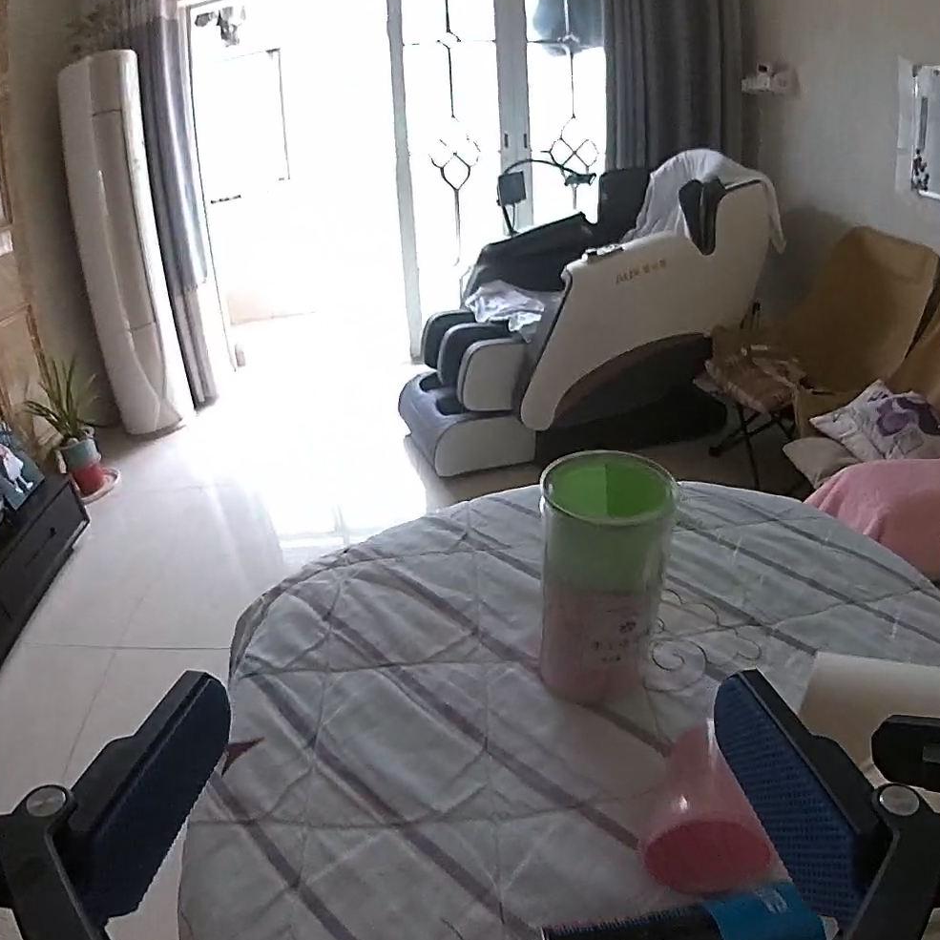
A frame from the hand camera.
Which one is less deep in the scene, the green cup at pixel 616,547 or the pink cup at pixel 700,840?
the pink cup
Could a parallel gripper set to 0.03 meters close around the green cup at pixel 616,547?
no
